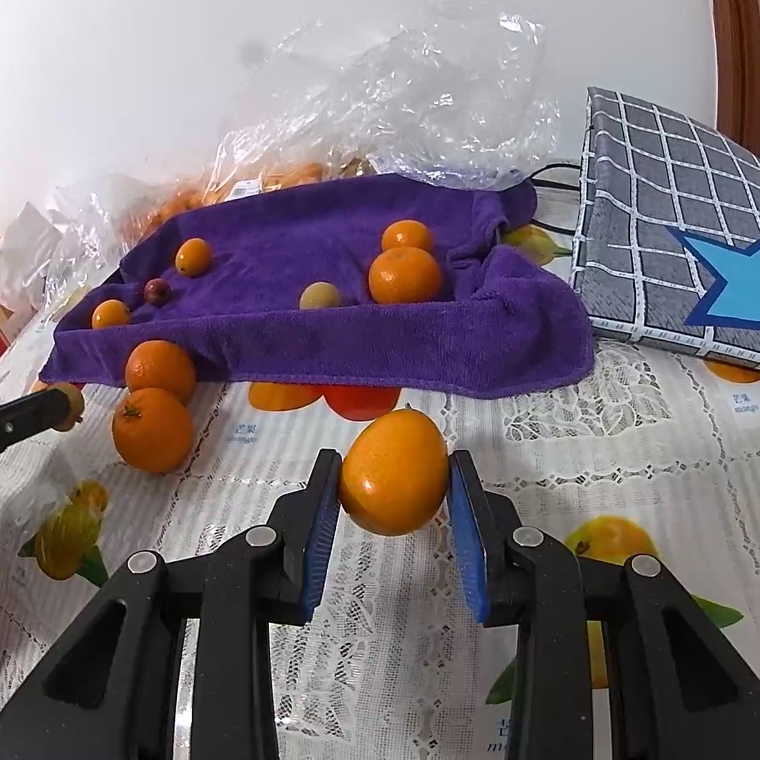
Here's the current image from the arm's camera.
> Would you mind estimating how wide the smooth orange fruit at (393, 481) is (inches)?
1.2 in
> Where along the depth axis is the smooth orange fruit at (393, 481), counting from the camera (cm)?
10.4 cm
